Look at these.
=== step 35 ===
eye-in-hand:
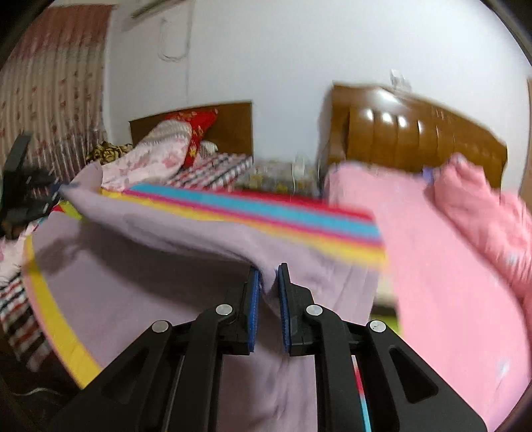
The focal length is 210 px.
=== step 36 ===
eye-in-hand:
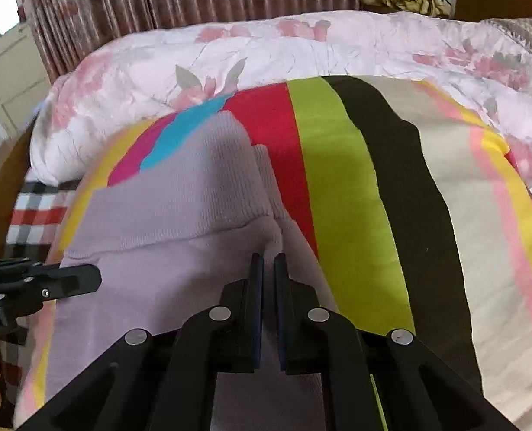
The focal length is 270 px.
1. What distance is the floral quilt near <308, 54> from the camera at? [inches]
16.1 inches
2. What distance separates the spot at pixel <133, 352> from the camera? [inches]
2.5 inches
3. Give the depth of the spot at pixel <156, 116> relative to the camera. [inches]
17.6 inches
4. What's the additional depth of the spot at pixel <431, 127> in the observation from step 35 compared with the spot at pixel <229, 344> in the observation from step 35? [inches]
37.5 inches
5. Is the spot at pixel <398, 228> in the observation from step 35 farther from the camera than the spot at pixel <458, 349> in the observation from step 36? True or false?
True
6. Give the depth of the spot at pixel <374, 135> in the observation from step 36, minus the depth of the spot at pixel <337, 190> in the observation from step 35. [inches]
-28.7 inches
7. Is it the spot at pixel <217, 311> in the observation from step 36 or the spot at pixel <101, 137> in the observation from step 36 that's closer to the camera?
The spot at pixel <217, 311> in the observation from step 36
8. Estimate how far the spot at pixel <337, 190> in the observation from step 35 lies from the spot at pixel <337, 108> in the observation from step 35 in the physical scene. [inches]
28.1 inches
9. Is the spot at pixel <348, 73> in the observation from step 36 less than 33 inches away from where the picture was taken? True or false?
True
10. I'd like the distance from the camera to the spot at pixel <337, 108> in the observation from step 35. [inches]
47.7 inches
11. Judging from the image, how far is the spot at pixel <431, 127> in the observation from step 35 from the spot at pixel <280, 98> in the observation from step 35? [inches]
46.0 inches
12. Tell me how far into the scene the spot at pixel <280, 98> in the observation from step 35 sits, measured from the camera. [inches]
53.8 inches
